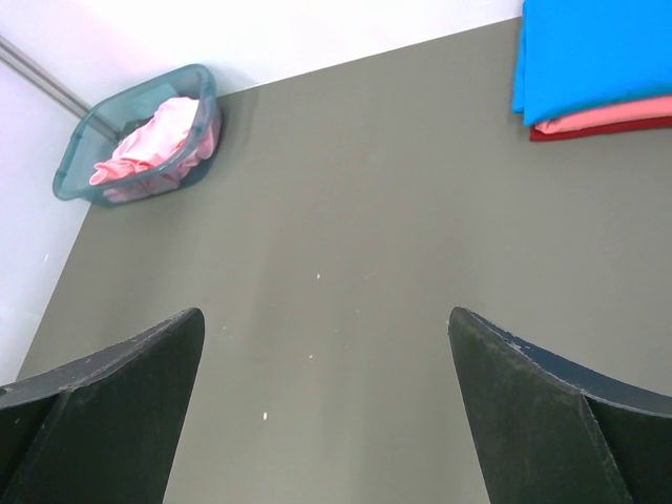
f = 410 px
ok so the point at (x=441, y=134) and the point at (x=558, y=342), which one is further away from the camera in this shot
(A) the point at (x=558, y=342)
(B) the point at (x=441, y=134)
(B)
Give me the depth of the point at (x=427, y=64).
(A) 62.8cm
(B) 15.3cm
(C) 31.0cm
(A)
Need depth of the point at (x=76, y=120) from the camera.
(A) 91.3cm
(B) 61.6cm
(A)
